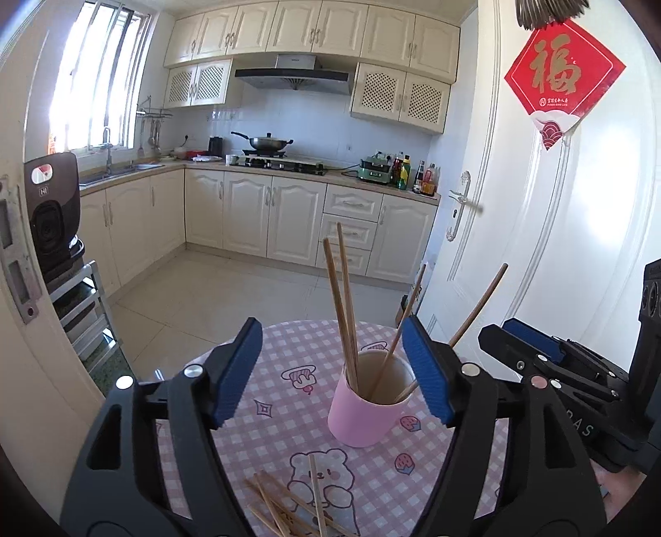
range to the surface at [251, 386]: 305 mm.
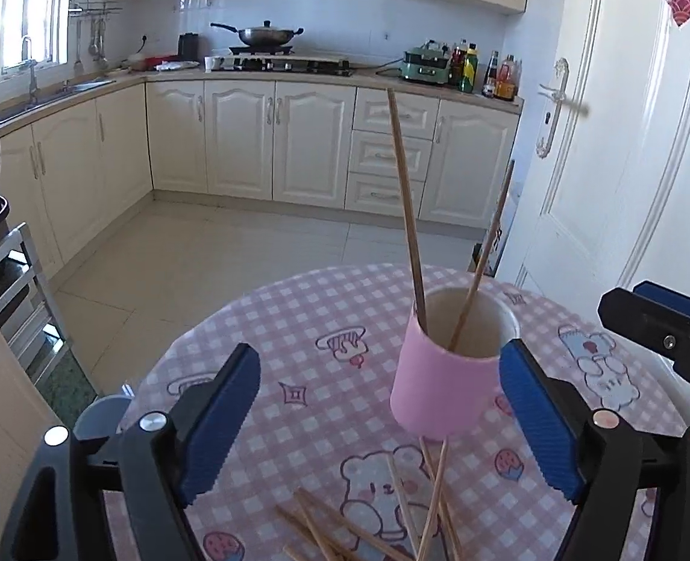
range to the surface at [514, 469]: 255 mm.
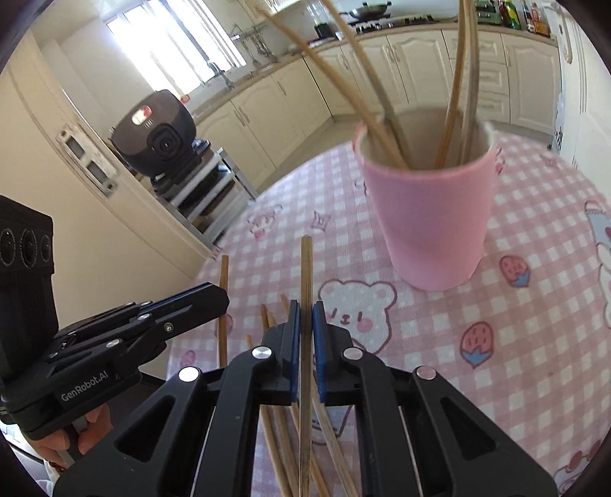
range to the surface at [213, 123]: 1257 mm.
